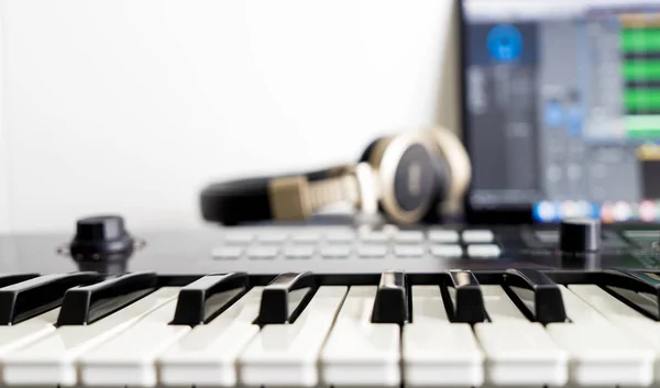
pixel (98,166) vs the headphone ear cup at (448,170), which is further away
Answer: Pixel (98,166).
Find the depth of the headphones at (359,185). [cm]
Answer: About 61.3 centimeters.
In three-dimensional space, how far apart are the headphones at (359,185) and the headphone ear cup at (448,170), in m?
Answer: About 0.078 meters.
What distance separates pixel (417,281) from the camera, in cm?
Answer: About 45.7 centimeters.
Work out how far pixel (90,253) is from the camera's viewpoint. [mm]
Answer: About 519 millimeters.
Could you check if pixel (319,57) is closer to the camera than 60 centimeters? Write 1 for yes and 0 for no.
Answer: 0
